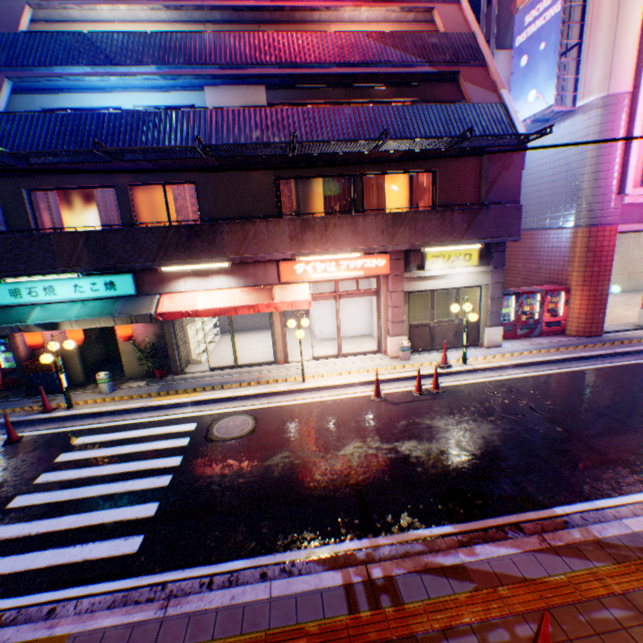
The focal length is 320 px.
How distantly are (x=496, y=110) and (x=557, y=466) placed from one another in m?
11.2

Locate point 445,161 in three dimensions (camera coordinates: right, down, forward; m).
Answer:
(4.49, -5.79, 11.62)

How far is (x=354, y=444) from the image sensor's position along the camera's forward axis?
7.81 meters

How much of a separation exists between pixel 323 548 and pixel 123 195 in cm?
1157

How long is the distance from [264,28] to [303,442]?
1626 cm

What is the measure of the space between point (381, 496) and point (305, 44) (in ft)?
47.3

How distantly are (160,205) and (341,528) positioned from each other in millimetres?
11223

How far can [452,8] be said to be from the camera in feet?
42.6

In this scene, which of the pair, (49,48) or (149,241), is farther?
(49,48)

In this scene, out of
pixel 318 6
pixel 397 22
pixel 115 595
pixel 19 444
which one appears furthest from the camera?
pixel 397 22

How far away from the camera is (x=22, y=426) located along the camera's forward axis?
973 cm

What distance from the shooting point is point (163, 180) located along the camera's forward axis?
35.0 feet

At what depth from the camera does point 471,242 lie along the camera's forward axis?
11.1 metres

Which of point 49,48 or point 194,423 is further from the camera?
point 49,48

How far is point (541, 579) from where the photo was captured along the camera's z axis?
4316 millimetres

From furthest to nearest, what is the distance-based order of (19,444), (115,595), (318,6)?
(318,6)
(19,444)
(115,595)

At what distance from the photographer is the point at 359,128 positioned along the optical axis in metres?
10.3

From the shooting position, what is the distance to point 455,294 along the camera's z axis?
12609 millimetres

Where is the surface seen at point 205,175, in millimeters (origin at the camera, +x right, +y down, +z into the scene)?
(-3891, -4902, 10781)

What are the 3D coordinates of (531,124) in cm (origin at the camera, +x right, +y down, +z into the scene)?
(904, -848, 1381)

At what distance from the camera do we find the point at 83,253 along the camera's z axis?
9.66 m

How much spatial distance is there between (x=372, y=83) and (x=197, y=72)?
6.41 metres

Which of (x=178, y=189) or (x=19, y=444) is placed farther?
(x=178, y=189)
